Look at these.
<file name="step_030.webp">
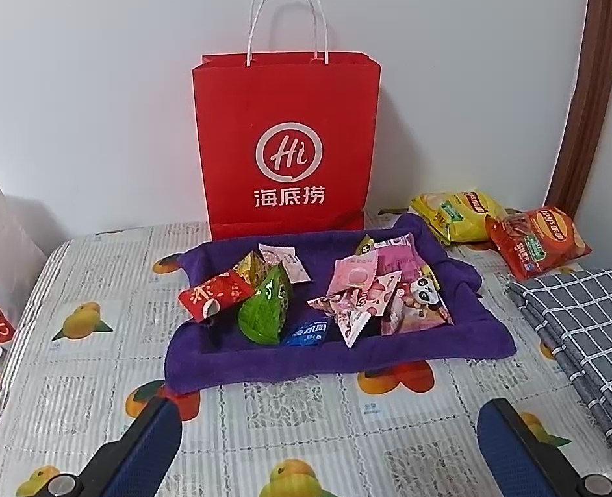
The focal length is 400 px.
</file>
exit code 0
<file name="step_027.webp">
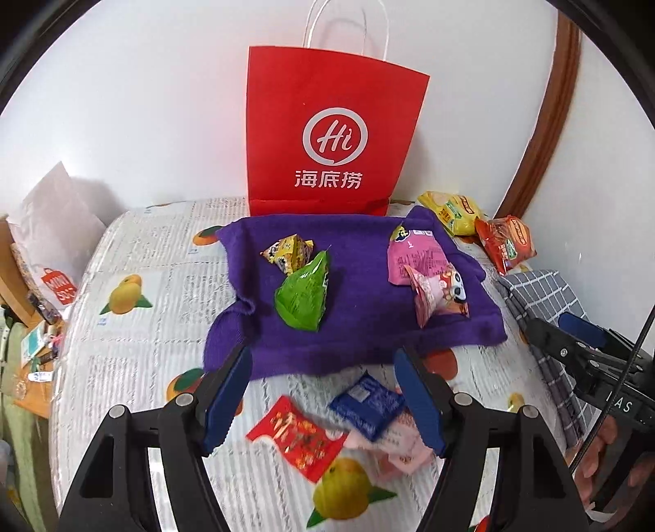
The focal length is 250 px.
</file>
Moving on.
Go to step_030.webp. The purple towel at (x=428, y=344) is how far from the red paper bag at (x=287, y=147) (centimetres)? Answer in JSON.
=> {"answer_cm": 29.2}
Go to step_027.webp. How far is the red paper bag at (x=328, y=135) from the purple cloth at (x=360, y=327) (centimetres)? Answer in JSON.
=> {"answer_cm": 23.9}
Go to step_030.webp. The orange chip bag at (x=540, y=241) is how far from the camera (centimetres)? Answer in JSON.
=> {"answer_cm": 54.7}
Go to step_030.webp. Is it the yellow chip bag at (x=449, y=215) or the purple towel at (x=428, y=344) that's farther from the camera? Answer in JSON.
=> {"answer": "yellow chip bag"}
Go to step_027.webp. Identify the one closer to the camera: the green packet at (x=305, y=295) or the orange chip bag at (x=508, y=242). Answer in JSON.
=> {"answer": "green packet"}
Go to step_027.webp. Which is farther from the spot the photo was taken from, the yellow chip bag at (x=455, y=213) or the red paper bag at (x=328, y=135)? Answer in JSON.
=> {"answer": "yellow chip bag"}
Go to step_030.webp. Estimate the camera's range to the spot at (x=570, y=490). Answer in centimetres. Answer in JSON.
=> {"answer_cm": 5.7}
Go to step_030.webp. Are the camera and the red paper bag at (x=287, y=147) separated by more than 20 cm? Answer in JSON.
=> {"answer": true}
